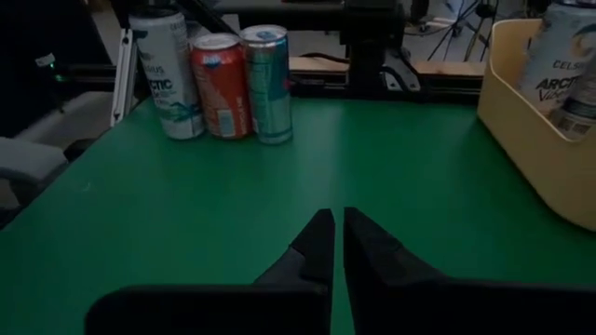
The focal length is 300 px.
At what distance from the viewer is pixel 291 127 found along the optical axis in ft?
1.30

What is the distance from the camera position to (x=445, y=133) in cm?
40.8

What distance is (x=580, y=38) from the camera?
0.30 m

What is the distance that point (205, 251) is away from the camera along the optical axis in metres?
0.27

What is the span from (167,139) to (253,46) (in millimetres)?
184

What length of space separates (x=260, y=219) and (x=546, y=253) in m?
0.26

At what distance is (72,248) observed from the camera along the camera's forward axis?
0.28 m

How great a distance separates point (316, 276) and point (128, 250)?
0.27 m

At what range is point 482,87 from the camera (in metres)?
0.40

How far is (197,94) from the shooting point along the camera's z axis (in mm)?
379

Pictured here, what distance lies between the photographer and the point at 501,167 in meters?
0.35

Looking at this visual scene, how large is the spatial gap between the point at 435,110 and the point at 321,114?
17.2cm

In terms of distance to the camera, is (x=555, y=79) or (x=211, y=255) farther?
(x=555, y=79)

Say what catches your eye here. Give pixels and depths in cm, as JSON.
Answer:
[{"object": "teal can", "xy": [268, 84], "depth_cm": 34.1}, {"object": "white can", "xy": [167, 75], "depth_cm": 34.3}, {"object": "red can", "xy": [222, 86], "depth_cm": 35.4}]

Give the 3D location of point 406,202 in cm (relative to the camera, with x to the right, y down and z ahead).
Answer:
(10.9, 3.5, 31.3)

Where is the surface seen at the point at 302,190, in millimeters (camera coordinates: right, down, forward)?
(1, 24, 331)

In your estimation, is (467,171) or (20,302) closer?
(20,302)
